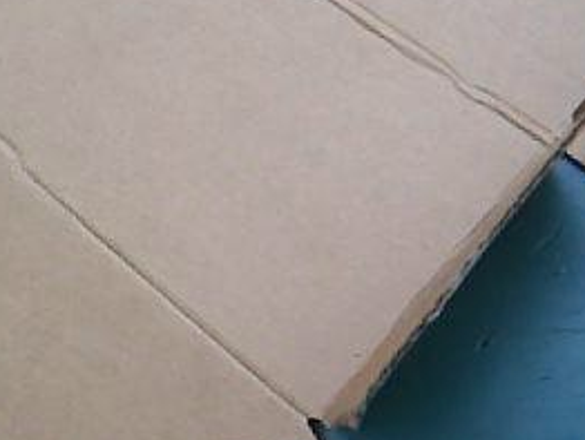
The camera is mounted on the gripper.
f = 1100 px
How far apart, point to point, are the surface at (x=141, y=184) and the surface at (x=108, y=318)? 0.041 metres
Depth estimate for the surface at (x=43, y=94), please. 0.337 metres
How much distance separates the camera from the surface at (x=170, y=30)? 0.334 metres
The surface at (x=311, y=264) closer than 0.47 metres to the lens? yes
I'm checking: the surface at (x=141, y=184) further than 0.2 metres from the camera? yes
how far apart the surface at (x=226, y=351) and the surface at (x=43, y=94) 0.100 metres
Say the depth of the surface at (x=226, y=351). 0.303 metres
